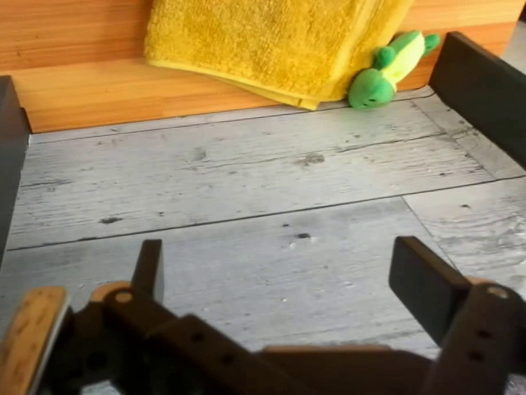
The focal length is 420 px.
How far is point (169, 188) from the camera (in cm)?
26.7
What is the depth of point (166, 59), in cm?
28.0
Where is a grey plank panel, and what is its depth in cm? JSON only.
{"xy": [216, 172], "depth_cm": 27.8}
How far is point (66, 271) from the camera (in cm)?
22.1
